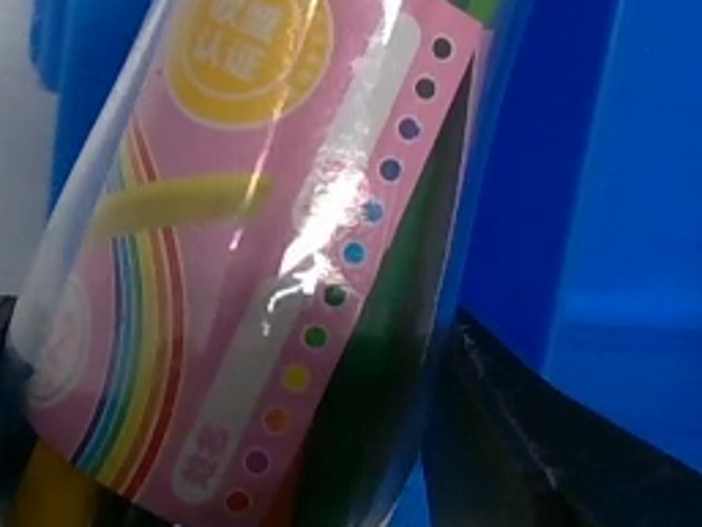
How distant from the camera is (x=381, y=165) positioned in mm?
115

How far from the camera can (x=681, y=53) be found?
25.6 centimetres

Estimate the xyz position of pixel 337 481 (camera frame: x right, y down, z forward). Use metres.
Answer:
(-0.002, 0.024, 0.122)

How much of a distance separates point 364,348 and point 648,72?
0.161 m

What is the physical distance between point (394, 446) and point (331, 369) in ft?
0.049

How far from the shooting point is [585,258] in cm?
26.7

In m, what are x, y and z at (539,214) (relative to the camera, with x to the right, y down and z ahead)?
(0.037, -0.010, 0.218)

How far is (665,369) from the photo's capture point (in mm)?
251

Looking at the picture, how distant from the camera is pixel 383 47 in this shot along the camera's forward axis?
112mm

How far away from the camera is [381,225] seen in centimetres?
11.7

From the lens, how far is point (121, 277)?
4.54 inches

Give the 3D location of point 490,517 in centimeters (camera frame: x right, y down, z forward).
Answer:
(1.3, 2.4, 10.4)

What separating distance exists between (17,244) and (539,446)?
158 mm

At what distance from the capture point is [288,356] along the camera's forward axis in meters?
0.116

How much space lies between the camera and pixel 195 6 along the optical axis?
0.114 m

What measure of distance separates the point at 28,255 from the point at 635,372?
0.136 meters
